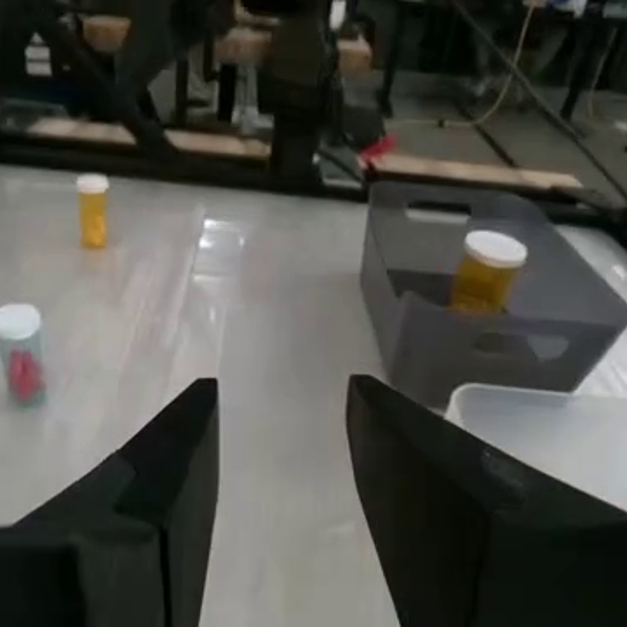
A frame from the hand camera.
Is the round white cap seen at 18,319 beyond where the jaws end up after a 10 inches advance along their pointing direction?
No

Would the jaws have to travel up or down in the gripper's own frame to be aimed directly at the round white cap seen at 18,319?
In the end effector's frame, the vertical direction toward the round white cap seen at 18,319 is down.

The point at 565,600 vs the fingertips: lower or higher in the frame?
The point at 565,600 is lower in the frame.

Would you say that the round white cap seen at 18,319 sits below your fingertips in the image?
No.

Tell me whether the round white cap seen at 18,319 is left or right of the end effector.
Aligning the TCP with the round white cap seen at 18,319 requires a shift to the left.

